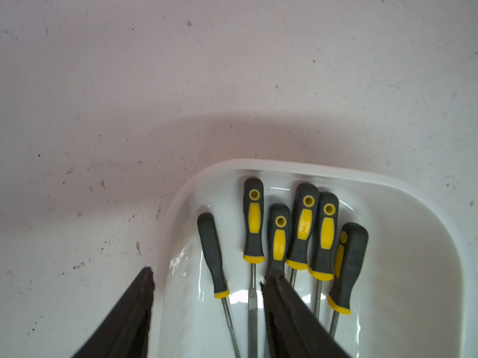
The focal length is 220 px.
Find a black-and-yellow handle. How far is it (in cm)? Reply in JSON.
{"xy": [354, 236], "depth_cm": 16.1}
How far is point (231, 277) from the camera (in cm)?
18.9
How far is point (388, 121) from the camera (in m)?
0.180
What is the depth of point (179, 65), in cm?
20.4
